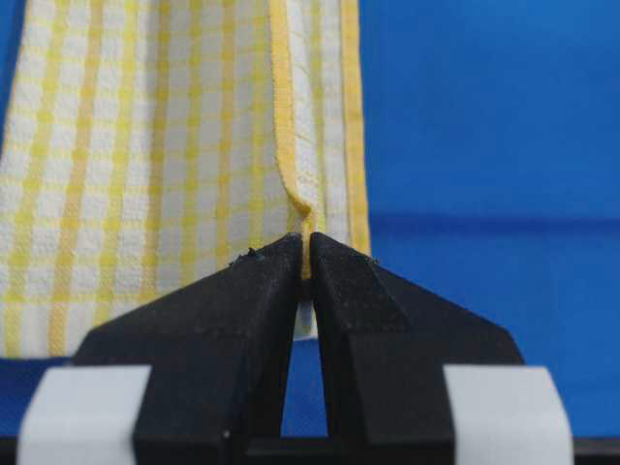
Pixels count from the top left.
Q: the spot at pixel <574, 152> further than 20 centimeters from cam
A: yes
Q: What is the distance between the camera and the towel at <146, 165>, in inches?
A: around 8.6 inches
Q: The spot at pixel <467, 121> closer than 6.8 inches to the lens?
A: no
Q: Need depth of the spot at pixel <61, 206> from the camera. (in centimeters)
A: around 20.6 centimeters
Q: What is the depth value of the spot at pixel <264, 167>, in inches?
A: around 8.3 inches
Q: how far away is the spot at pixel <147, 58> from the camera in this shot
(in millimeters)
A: around 232 millimeters
